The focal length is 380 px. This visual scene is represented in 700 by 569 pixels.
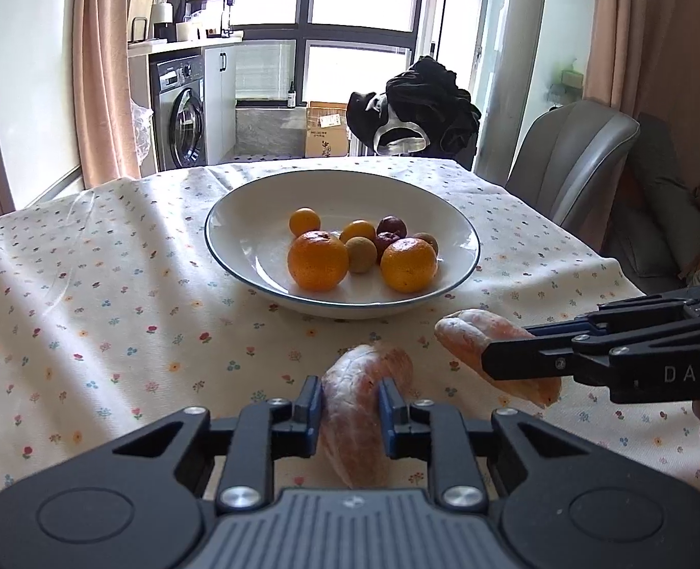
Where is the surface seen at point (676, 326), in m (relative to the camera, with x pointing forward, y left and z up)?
(0.108, -0.130, -0.015)

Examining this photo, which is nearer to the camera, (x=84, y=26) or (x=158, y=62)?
(x=84, y=26)

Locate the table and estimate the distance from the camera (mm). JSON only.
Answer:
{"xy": [101, 323], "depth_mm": 219}

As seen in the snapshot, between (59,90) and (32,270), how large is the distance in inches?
34.07

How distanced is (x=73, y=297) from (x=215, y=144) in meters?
2.23

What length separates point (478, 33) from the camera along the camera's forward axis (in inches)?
49.31

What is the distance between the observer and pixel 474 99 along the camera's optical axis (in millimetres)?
1412

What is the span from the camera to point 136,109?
1.11 m

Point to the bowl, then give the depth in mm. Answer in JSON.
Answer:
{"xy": [464, 262], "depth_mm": 263}

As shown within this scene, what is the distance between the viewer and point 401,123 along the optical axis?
1.14 m

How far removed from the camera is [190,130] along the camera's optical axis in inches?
65.81

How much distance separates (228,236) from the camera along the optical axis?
0.27 m

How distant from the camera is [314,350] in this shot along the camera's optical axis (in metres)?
0.22

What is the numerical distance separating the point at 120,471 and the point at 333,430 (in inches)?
3.40

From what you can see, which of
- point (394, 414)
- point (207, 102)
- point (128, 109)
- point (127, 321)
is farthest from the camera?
point (207, 102)

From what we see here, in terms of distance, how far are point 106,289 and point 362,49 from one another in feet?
8.98

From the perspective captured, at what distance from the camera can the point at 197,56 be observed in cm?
160.4

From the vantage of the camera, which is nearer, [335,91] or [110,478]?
[110,478]

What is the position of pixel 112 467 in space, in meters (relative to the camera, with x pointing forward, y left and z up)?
(0.057, 0.047, -0.035)
